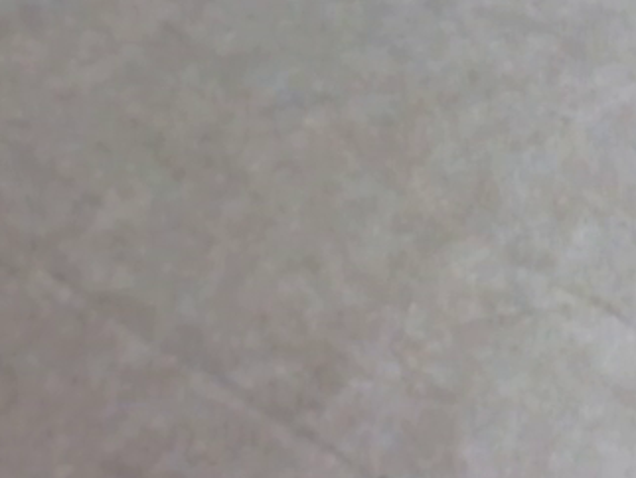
### Work out how far pixel (338, 174) is from the camera's viewpoint.
1) 6.7 in
2) 9.7 in
1)

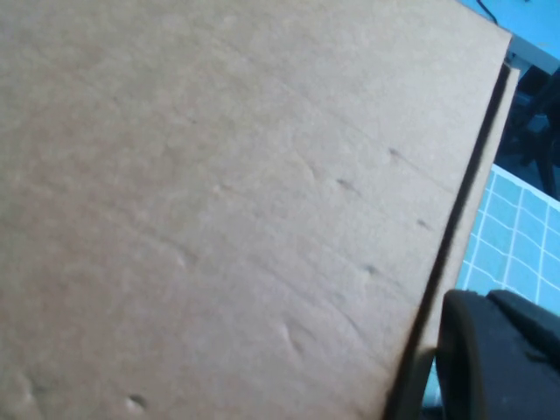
### Work out how far pixel (292, 370) is from the camera's viewpoint.
1) 4.2 in
2) 9.8 in
3) 6.4 in
1)

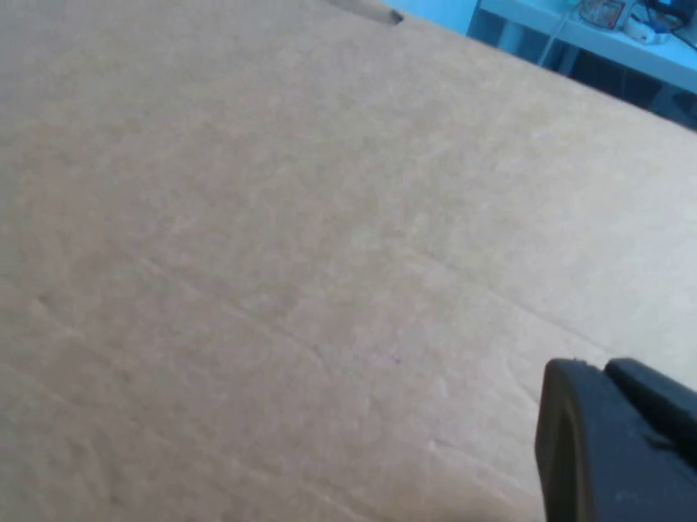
### Work out how far pixel (618, 162) is from the camera's viewpoint.
1) 17.3 in
2) 8.9 in
2)

